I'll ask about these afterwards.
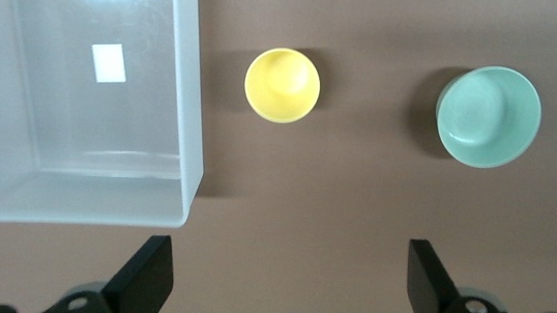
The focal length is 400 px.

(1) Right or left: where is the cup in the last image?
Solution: Right
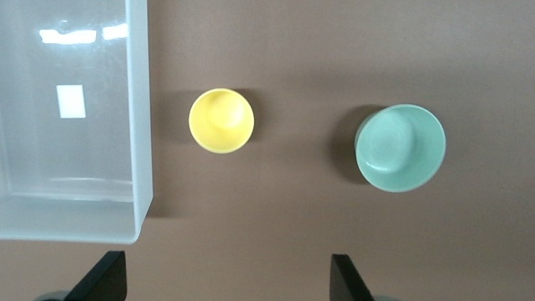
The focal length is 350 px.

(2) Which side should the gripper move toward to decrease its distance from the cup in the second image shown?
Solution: Right
